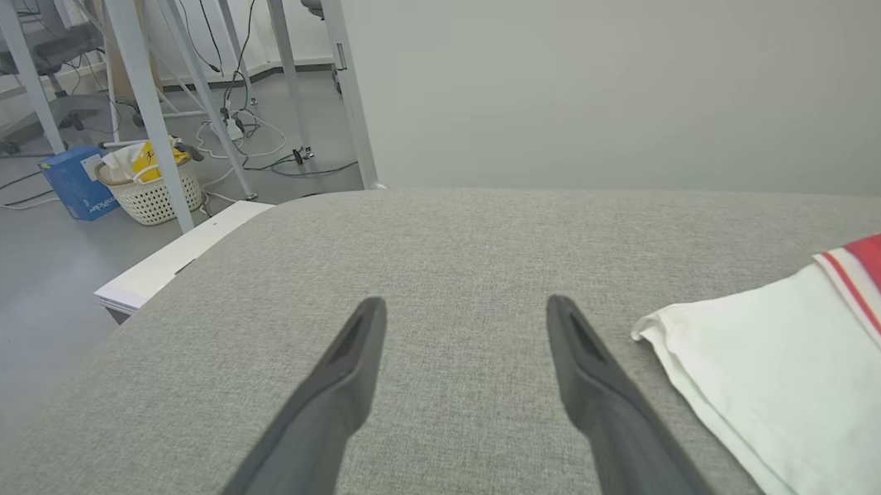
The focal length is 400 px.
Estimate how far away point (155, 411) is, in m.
0.21
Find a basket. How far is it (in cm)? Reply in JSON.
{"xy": [143, 200], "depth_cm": 112.9}
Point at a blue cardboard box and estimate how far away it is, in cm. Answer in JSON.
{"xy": [88, 200], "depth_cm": 122.7}
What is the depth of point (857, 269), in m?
0.21
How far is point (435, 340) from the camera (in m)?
0.22
